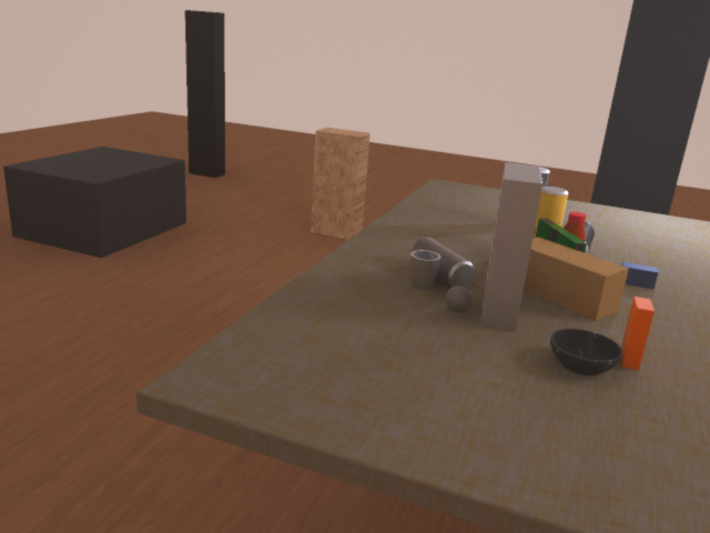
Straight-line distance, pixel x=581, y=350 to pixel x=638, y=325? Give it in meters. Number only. 0.083
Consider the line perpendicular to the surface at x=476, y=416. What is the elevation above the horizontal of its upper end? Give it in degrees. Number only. 90
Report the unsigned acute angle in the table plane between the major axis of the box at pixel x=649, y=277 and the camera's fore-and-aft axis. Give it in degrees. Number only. 72
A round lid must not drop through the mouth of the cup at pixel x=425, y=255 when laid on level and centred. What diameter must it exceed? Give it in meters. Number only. 0.042
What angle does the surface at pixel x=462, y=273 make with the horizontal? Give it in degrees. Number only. 90
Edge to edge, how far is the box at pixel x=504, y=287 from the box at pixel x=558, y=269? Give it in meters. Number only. 0.044
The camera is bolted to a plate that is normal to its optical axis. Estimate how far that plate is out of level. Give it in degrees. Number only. 69
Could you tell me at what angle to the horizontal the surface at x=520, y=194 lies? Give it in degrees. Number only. 90
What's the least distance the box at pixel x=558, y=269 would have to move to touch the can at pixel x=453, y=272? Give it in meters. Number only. 0.074
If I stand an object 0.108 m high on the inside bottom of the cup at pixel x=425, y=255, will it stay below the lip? No
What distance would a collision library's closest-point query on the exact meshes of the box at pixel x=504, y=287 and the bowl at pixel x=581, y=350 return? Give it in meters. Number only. 0.064
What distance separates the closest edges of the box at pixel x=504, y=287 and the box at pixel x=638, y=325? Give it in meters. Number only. 0.143
